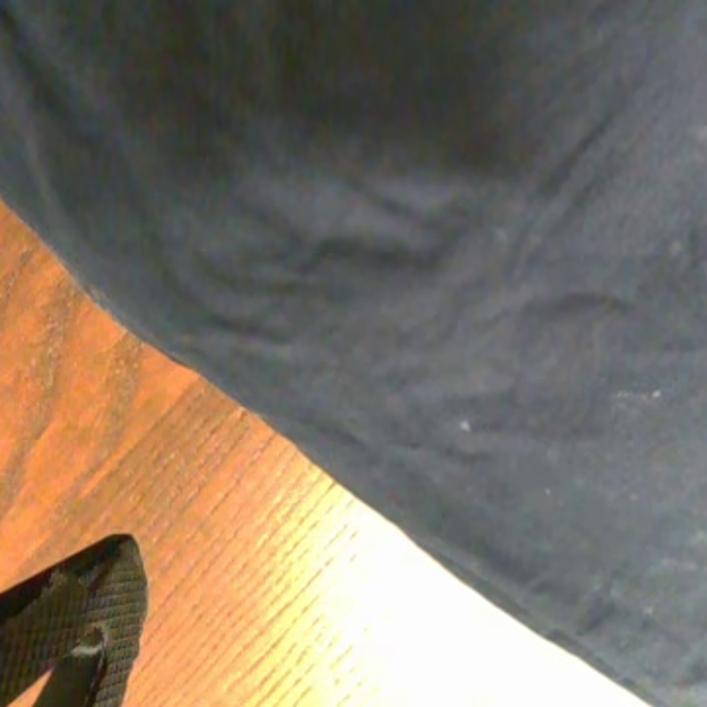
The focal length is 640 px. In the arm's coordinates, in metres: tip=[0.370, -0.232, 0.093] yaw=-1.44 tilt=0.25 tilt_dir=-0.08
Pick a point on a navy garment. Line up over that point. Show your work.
Navy garment: at (621, 262)
Spot straight below the gripper: (436, 408)
Error right in the image ≈ 0.052 m
Error up in the image ≈ 0.044 m
Image right, in the arm's axes = (cos(yaw), sin(yaw)) = (cos(-1.44), sin(-1.44)) = (0.130, -0.991)
Image up, in the arm's axes = (-sin(yaw), cos(yaw)) = (0.991, 0.130)
Move = error right × image right + error up × image up = 0.052 × (0.130, -0.991) + 0.044 × (0.991, 0.130) = (0.050, -0.046) m
New position = tip + move = (0.370, -0.232) + (0.050, -0.046) = (0.420, -0.278) m
Distance to move = √(0.050² + (-0.046)²) = 0.068 m
Lined up to begin with (within 0.02 m)? 0.068 ≥ 0.02, so no
